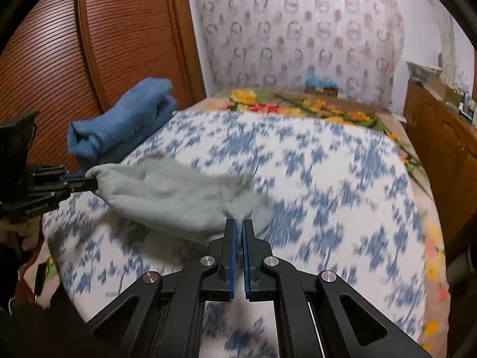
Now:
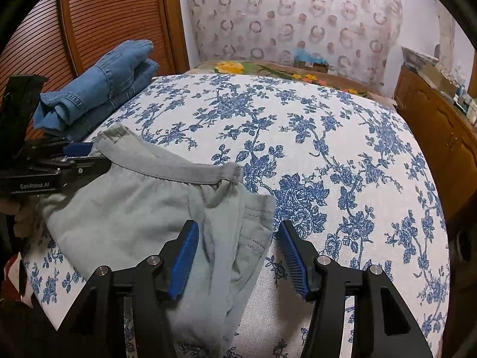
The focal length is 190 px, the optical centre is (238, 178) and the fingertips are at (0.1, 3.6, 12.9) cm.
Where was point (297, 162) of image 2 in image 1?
[285, 191]
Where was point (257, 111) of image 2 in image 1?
[258, 148]
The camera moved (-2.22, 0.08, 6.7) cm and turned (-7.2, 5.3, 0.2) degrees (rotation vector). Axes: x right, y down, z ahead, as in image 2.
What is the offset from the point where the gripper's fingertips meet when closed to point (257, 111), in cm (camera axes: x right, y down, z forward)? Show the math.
Same point in image 1: (258, 148)
Lens distortion: small
Without the rotation = (258, 148) rotated by (7.2, -5.3, -0.2) degrees = (240, 123)
Disparity in x = 240 − 257 = -17 px
Pixels from centre = 240 − 238 = 2 px
Depth = (focal length × move right − pixels from centre × move ahead) ÷ disparity = (190 × (-2.22) − 2 × 6.7) ÷ (-17) = (-421.8 − 13.4) ÷ (-17) = -435.2 ÷ (-17) = 25.6 cm
Right of the camera ≈ 2.7 cm
Down from the camera ≈ -9.4 cm
Offset = (right, down, depth) − fingertips = (2.7, -9.4, 25.6) − (0.1, 3.6, 12.9) = (2.6, -13.0, 12.7) cm
If I closed now, would that point be between the fingertips? no
